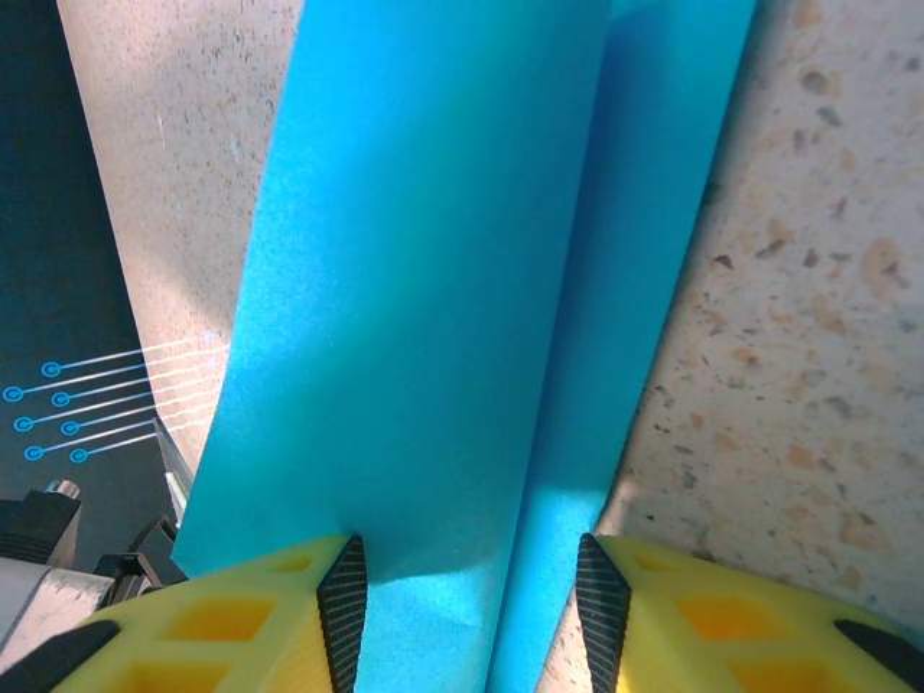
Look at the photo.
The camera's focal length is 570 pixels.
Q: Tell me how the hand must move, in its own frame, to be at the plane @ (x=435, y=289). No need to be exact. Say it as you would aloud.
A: left one centimetre, up four centimetres, forward one centimetre
